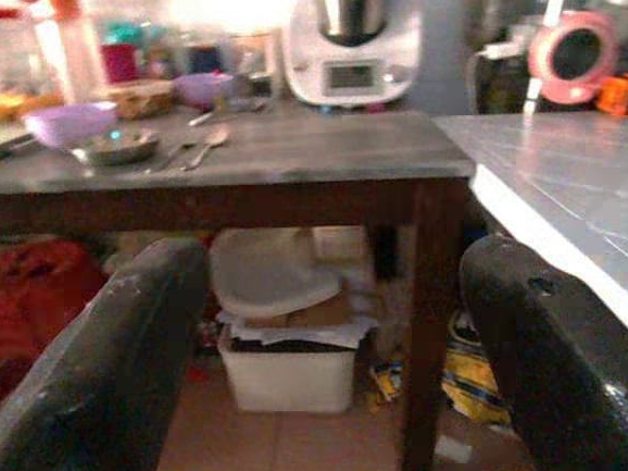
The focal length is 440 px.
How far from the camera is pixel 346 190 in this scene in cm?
56.8

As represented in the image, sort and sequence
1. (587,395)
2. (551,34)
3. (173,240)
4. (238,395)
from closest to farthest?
1. (587,395)
2. (173,240)
3. (551,34)
4. (238,395)

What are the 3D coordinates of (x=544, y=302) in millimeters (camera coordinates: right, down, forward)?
(37, 11, 72)

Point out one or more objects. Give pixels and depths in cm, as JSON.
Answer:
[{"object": "white bin", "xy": [285, 346], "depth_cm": 100.2}, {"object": "dark wooden side table", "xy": [231, 161], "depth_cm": 61.5}, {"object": "wooden bench", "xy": [285, 157], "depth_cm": 61.9}]

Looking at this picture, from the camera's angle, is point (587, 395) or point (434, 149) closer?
point (587, 395)

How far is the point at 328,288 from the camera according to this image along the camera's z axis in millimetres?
1056

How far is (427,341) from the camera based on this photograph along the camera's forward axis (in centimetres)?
70.3

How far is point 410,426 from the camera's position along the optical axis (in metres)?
0.808

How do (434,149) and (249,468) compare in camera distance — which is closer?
(434,149)

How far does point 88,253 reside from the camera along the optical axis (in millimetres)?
933

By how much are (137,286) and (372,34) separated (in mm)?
933

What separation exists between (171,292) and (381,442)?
1051 millimetres

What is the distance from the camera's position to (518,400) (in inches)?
3.06

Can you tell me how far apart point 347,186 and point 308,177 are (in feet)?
0.167

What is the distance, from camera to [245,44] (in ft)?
3.557

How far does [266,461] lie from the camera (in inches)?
38.45

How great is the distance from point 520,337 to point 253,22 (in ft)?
3.920

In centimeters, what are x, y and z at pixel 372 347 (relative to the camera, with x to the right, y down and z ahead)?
(14.7, 28.4, 112.2)
